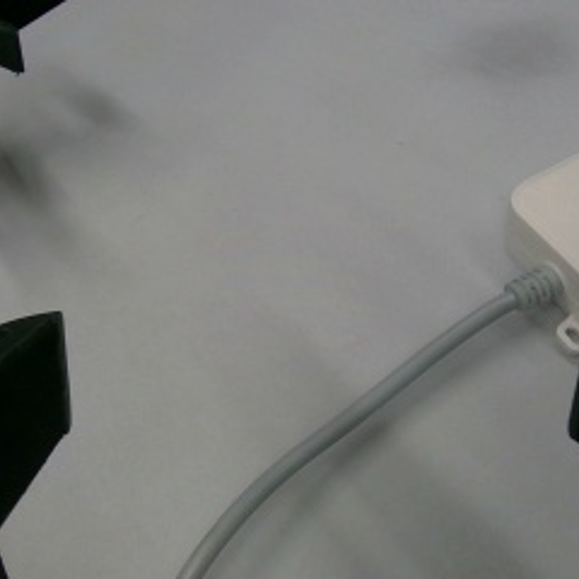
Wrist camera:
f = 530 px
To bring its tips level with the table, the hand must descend 9.6 cm.
